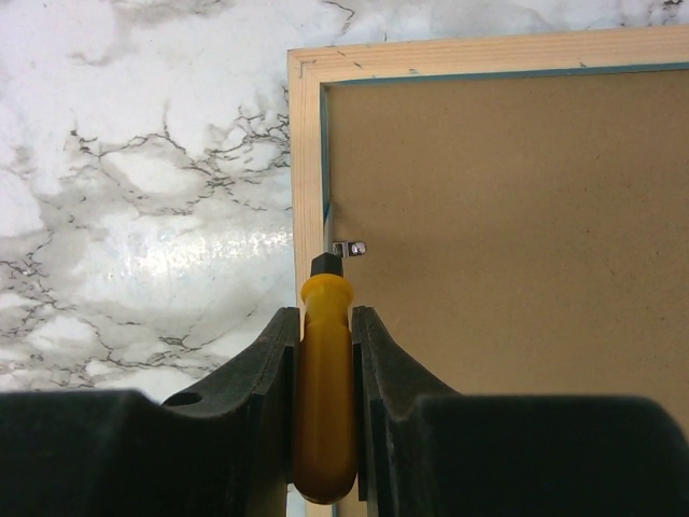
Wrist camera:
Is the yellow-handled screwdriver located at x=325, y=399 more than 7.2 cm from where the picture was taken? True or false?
True.
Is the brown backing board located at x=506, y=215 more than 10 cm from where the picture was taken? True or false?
True.
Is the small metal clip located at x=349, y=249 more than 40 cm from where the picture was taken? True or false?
False.
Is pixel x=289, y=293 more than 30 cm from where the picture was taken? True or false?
False.
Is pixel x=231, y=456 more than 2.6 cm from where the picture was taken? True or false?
True.
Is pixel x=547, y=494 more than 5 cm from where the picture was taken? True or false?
False.
